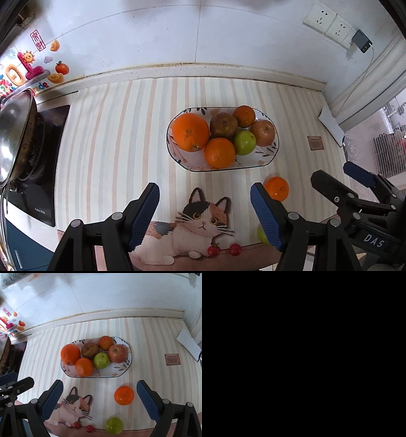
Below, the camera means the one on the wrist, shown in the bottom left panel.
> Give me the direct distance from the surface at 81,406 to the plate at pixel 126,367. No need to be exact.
around 21 centimeters
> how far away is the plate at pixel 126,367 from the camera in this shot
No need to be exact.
around 31 centimeters
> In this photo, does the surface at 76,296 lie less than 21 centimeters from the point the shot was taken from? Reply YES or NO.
NO
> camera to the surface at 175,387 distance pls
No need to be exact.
around 26 centimeters
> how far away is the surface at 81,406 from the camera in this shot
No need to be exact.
around 31 centimeters
